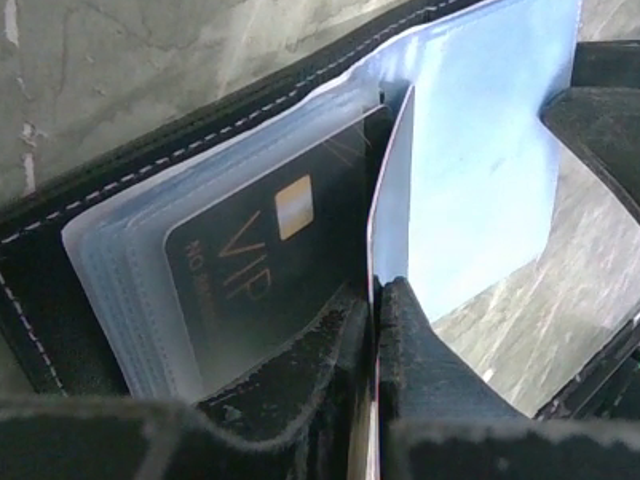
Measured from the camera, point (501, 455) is 0.033m away.
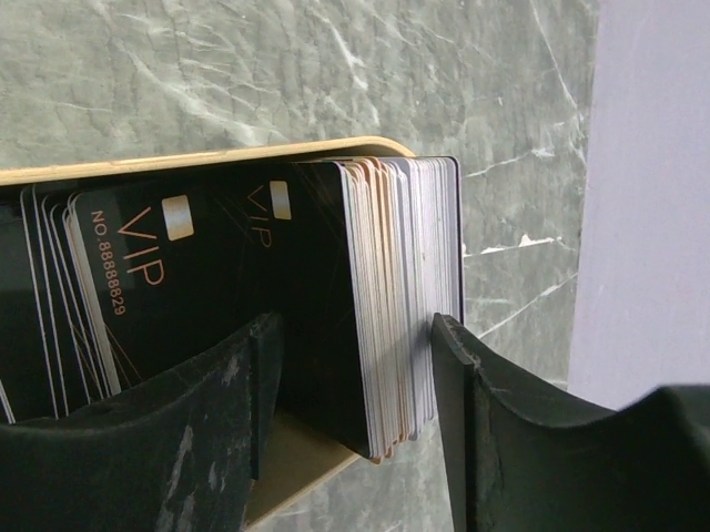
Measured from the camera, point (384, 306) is 0.133m away.
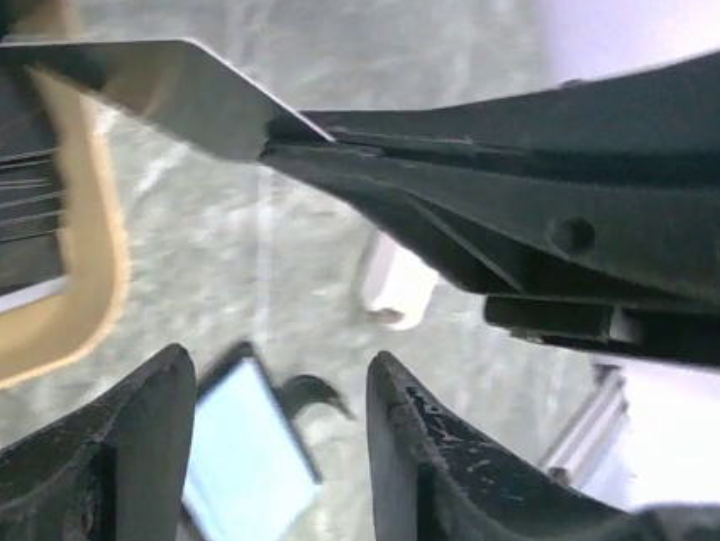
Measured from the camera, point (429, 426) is 0.100m away.
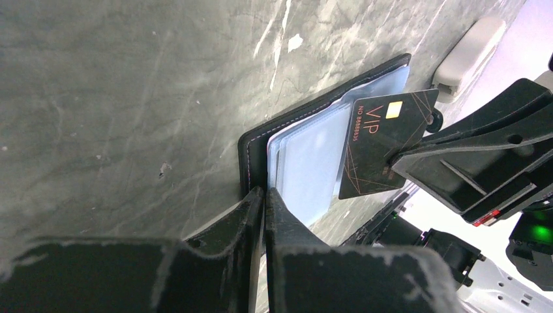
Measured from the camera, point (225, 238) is 0.080m away.
